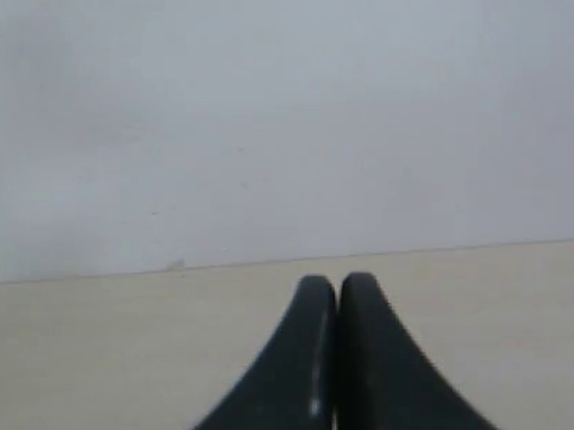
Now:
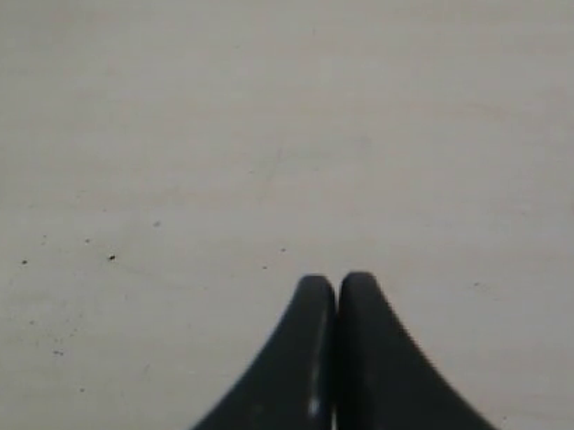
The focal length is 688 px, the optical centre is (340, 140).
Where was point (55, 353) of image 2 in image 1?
out of view
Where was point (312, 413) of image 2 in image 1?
on the gripper
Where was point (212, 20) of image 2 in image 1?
[221, 319]
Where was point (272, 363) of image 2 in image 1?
on the gripper
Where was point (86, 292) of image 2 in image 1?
out of view
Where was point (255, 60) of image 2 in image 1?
hidden
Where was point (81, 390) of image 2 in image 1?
out of view
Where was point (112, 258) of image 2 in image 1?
out of view
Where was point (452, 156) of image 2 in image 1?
out of view
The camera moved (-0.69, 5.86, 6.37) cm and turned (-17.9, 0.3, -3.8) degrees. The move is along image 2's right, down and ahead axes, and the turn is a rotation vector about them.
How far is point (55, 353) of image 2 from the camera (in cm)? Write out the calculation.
Same point in image 1: out of view, so can't triangulate
Depth by eye: about 33.2 cm
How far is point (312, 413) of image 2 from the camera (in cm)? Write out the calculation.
Same point in image 1: it moves with the camera, so can't triangulate
Depth by eye: about 7.5 cm
